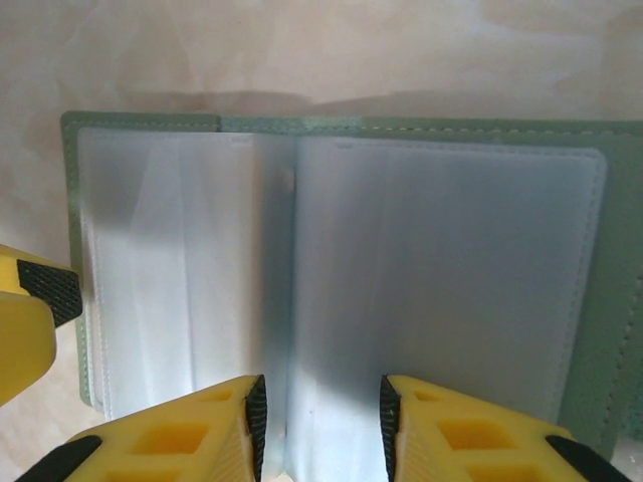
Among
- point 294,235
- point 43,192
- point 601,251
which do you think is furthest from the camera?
point 43,192

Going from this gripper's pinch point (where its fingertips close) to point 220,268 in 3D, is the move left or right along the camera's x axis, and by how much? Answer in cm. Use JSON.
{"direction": "left", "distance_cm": 2.6}

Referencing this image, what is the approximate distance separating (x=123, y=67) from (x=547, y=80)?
0.118 m

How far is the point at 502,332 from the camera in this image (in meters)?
0.082

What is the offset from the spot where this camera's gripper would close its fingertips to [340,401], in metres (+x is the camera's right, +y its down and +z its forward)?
(0.004, 0.004, 0.007)

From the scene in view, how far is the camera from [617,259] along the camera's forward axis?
74mm

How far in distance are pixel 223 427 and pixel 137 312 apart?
64mm

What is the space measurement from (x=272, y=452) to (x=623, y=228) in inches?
4.11

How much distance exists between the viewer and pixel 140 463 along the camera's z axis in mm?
57

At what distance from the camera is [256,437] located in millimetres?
87

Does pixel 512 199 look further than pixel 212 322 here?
No

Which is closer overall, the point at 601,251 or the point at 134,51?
the point at 601,251

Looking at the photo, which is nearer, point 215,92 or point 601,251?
point 601,251

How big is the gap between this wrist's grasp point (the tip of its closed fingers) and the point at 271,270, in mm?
32

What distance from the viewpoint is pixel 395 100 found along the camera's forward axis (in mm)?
91

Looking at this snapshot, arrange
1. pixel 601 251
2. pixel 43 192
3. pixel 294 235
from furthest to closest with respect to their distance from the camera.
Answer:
pixel 43 192 > pixel 294 235 > pixel 601 251

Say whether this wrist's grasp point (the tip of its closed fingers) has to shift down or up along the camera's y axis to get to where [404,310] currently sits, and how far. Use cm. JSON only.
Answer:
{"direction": "up", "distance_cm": 2.1}

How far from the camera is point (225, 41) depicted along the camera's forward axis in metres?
0.107

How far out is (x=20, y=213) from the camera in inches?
6.13

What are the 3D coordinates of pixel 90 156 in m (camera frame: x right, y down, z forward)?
(-0.067, -0.026, 0.114)

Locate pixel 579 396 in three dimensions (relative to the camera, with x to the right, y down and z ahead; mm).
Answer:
(54, 32, 82)

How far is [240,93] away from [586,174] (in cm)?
8.4

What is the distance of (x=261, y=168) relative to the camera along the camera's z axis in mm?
93

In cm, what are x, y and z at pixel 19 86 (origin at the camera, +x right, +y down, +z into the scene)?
(-11.1, -5.8, 14.4)

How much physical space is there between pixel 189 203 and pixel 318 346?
49mm

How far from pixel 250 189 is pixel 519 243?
6.0 centimetres

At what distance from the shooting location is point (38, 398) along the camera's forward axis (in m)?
0.172
